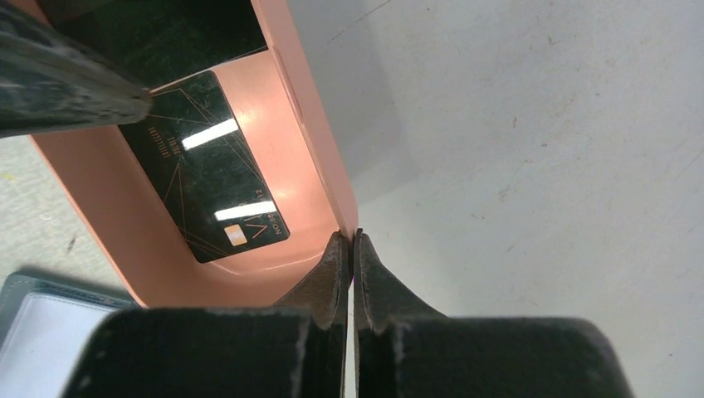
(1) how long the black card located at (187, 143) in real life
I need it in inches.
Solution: Probably 3.2 inches.
